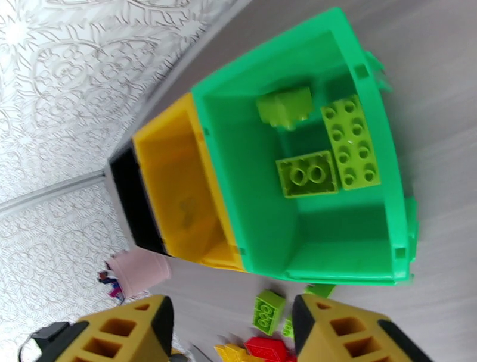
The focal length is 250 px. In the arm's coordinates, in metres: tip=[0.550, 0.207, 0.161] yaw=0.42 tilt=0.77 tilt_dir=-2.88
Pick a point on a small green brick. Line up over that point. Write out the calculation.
Small green brick: at (269, 303)
Going straight down, the gripper lands at: (360, 199)
Offset right in the picture ≈ -0.068 m
Offset up in the picture ≈ -0.147 m
Picture right, in the arm's axes = (cos(yaw), sin(yaw)) = (cos(0.42), sin(0.42)) = (0.913, 0.408)
Picture up, in the arm's axes = (-sin(yaw), cos(yaw)) = (-0.408, 0.913)
Move = offset right * picture right + offset up * picture up = -0.068 * (0.913, 0.408) + (-0.147) * (-0.408, 0.913) = (-0.002, -0.162) m
New position = tip + move = (0.550, 0.207) + (-0.002, -0.162) = (0.548, 0.045) m
Length of the move = sqrt((-0.002)^2 + (-0.162)^2) = 0.162 m
Lined up before moving (within 0.02 m)? 0.162 >= 0.02, so no
